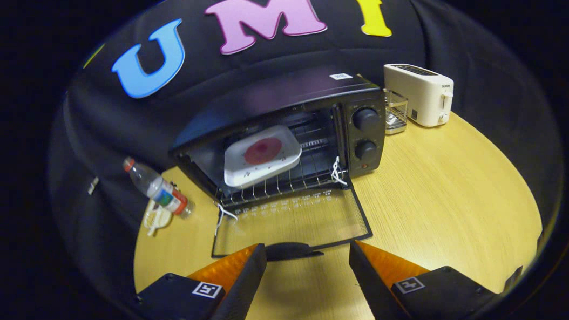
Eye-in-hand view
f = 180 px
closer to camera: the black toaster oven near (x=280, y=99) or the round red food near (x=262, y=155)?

The black toaster oven

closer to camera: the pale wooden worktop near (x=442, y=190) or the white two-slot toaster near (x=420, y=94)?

The pale wooden worktop

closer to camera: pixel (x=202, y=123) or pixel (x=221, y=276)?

Pixel (x=221, y=276)

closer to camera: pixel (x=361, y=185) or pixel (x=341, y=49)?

Pixel (x=361, y=185)

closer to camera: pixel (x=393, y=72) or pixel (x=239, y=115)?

Pixel (x=239, y=115)

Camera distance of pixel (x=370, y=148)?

22.9 cm

